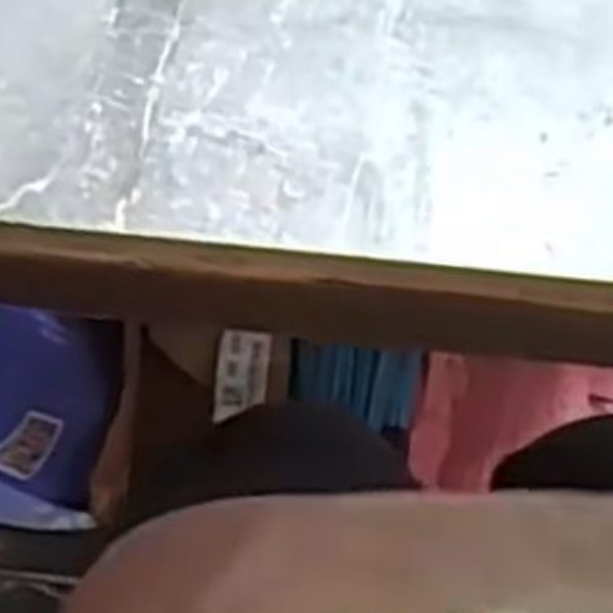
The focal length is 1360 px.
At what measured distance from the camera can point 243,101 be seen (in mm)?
363

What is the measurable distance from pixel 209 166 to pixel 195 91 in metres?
0.023

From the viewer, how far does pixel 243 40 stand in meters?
0.369

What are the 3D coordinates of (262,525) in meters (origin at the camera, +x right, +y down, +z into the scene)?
(-0.015, 0.076, 0.479)

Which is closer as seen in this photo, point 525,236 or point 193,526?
point 525,236

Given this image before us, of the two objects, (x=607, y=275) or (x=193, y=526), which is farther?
(x=193, y=526)

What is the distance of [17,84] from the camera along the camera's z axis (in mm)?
367

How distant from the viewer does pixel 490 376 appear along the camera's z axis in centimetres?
117.1

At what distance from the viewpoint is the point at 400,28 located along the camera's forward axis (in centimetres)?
37.0

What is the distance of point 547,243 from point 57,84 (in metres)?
0.137

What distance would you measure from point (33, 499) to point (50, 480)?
0.020 meters

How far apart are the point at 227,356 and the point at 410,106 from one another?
27.30 inches

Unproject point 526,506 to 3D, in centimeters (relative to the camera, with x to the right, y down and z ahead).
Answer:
(7.7, 7.0, 47.7)

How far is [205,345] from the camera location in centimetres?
104.4

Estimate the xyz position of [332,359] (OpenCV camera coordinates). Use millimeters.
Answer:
(20, 41, 1055)

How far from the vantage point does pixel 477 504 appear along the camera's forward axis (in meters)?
0.476

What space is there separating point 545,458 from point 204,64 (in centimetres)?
25.2

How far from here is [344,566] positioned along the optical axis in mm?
460

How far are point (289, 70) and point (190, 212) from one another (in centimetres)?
4.9

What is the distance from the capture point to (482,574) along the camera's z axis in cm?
45.3
